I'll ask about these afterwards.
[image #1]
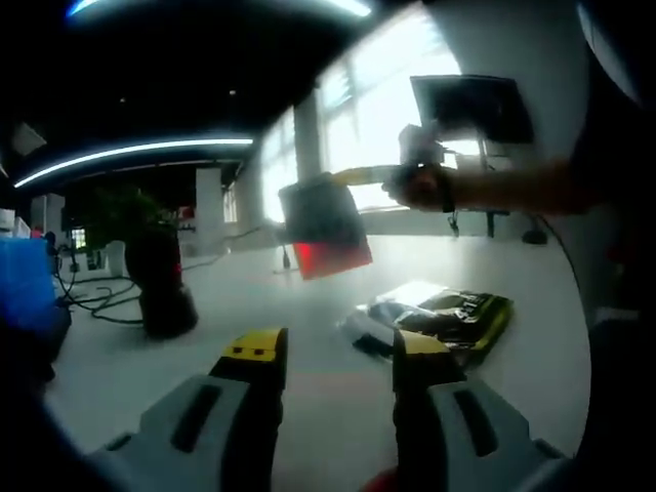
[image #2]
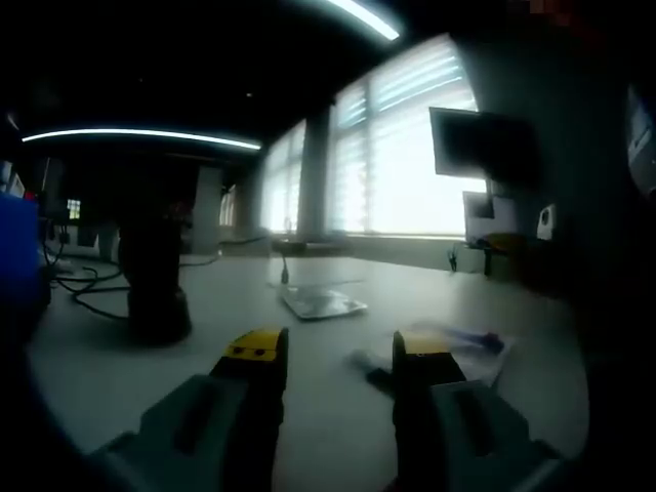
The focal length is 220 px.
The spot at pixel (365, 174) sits 83.8in from the camera.
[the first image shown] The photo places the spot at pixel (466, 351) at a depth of 6.1in.
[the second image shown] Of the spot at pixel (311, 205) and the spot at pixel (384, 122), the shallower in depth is the spot at pixel (384, 122).
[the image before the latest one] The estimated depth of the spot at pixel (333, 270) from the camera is 12.9in.
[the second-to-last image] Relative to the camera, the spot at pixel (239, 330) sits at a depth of 10.4in.
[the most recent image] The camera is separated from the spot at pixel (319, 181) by 111.9in.
